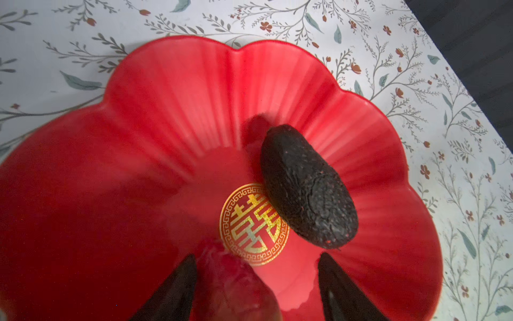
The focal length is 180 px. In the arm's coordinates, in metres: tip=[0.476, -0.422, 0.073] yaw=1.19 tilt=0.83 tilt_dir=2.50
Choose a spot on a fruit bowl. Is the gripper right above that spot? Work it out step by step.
Fruit bowl: at (130, 179)
Spot straight below the gripper: (237, 252)
Error right in the picture ≈ -0.072 m
Error up in the picture ≈ 0.043 m
Picture right, in the arm's axes = (cos(yaw), sin(yaw)) = (cos(1.19), sin(1.19)) = (0.372, 0.928)
Picture up, in the arm's axes = (-sin(yaw), cos(yaw)) = (-0.928, 0.372)
Move = error right * picture right + error up * picture up = -0.072 * (0.372, 0.928) + 0.043 * (-0.928, 0.372) = (-0.067, -0.051) m
Target = tip + move = (0.476, -0.422) + (-0.067, -0.051) = (0.409, -0.473) m
Distance to move = sqrt((-0.067)^2 + (-0.051)^2) = 0.084 m
Lined up (within 0.02 m)? 0.084 >= 0.02, so no
